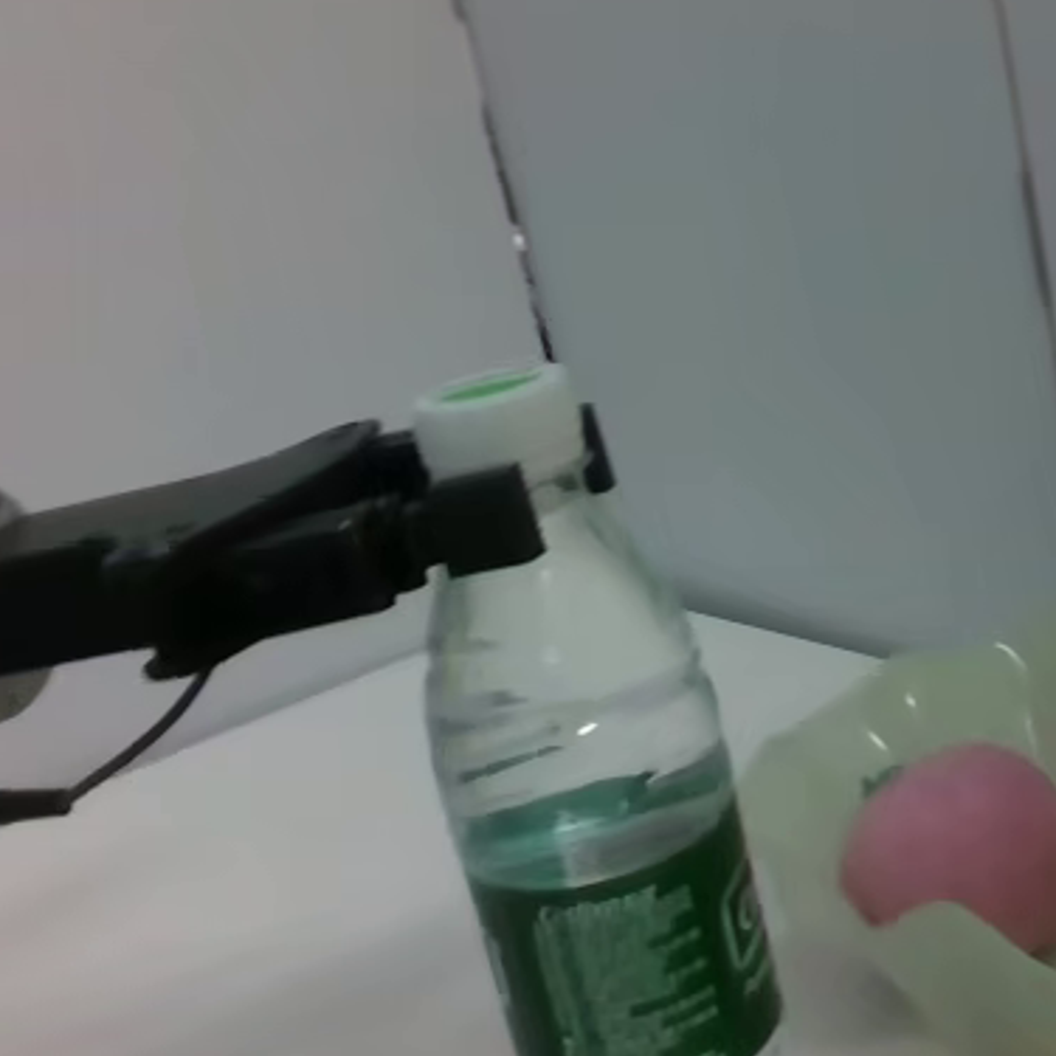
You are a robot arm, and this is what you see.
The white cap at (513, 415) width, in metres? 0.035 m or so.
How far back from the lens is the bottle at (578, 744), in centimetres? The camera is 36.7 cm from the bottle at (578, 744).
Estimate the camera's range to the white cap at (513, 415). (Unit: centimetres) It's about 36.9 cm away.
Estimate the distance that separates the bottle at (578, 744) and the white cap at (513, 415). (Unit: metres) About 0.073 m apart.
